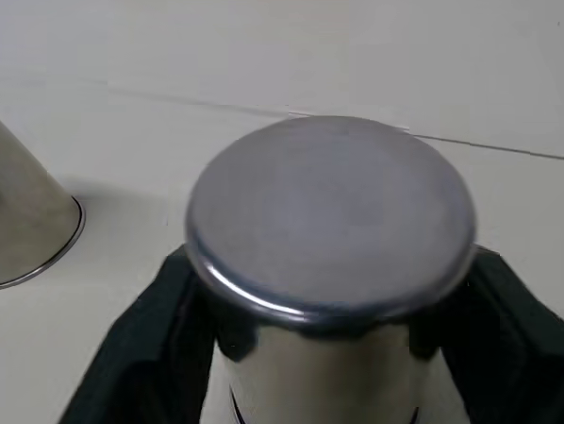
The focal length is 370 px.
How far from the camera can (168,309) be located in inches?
2.47

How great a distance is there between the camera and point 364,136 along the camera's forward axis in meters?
0.076

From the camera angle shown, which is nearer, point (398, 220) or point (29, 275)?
point (398, 220)

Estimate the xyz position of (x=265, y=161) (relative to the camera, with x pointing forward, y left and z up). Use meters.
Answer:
(0.072, 0.003, 0.010)

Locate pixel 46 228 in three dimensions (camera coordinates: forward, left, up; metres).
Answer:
(0.159, 0.101, -0.007)

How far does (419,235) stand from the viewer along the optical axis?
0.062 metres

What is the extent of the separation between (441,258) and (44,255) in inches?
6.50

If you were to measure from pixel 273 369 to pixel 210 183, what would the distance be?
0.035 meters

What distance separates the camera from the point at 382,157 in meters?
0.072

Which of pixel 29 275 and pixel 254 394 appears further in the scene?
pixel 29 275

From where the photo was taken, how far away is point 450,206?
0.065 m

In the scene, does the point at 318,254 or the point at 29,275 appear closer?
the point at 318,254

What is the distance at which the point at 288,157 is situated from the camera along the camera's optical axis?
0.239ft

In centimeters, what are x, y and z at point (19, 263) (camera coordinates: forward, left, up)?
(15.6, 11.1, -2.2)

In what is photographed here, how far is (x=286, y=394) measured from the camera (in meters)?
0.070

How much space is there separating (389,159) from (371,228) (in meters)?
0.017

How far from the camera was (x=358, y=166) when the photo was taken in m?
0.071

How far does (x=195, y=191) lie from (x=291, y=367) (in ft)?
0.117

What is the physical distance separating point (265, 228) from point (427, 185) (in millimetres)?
31

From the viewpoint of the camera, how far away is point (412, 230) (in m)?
0.062
